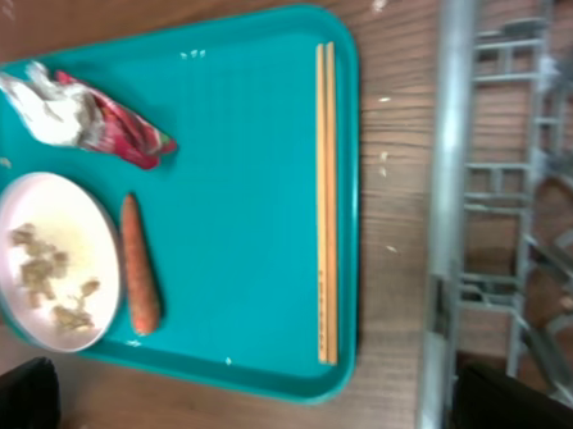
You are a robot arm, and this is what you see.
**Question:** camera view, up or down, to get the fingers pointed at the teal tray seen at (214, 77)
**Answer:** Up

**Question:** Current distance from fingertips to the small orange carrot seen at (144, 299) (cm)? A rough figure will do.
**Answer:** Approx. 30 centimetres

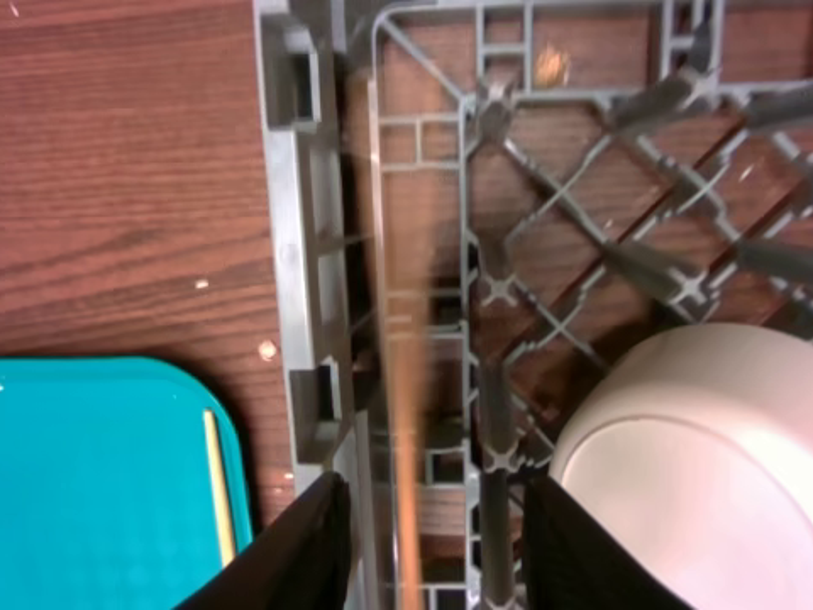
**Question:** Current distance from fingertips to the white bowl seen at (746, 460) (cm)? A rough figure will do.
**Answer:** Approx. 9 centimetres

